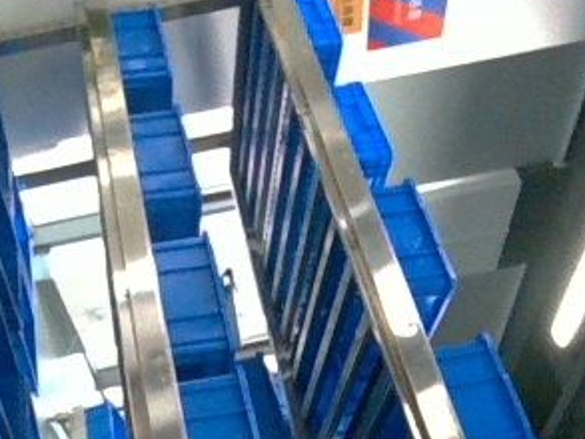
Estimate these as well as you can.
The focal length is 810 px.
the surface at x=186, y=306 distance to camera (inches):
74.1
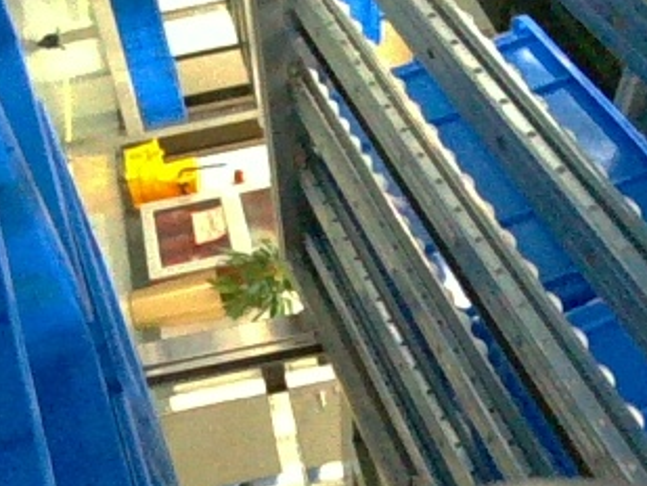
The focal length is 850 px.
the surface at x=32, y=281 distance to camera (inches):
27.9
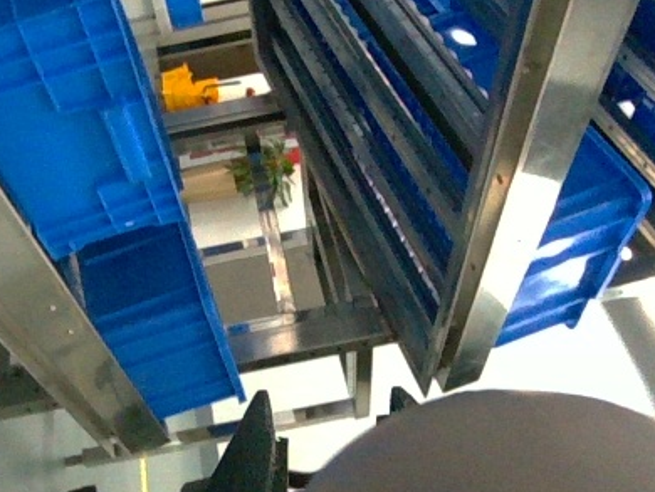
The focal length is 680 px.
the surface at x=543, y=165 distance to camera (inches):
28.0
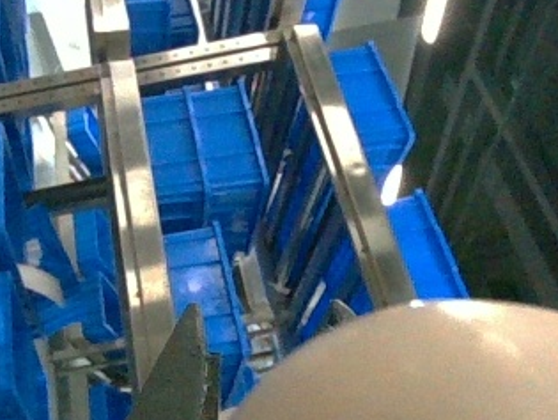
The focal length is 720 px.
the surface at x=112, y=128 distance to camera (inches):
73.6
